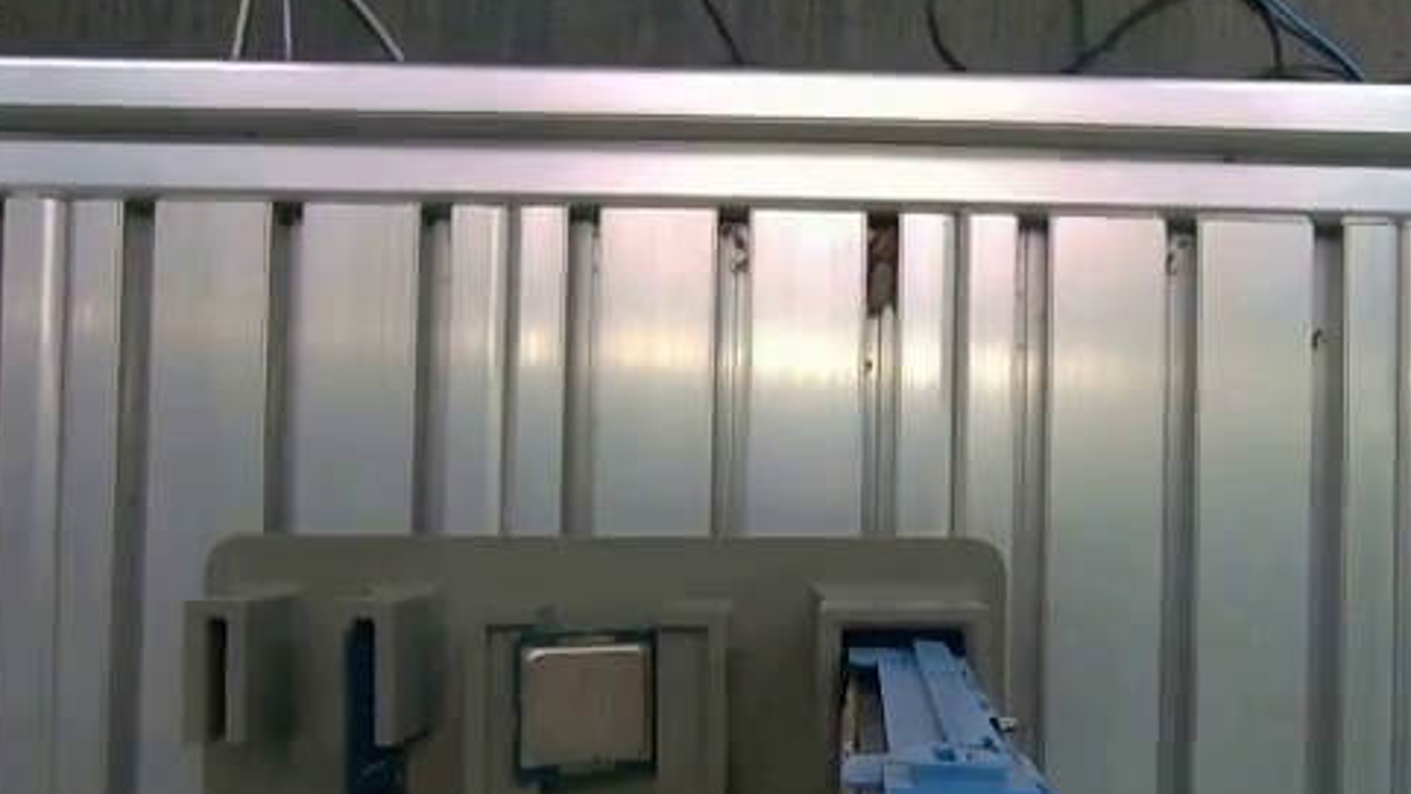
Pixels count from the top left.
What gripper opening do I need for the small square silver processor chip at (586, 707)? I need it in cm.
3.2 cm
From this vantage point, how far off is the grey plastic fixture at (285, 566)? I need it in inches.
11.8 in
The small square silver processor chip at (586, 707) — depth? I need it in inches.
11.4 in
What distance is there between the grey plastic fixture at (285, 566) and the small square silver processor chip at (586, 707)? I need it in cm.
8.8 cm
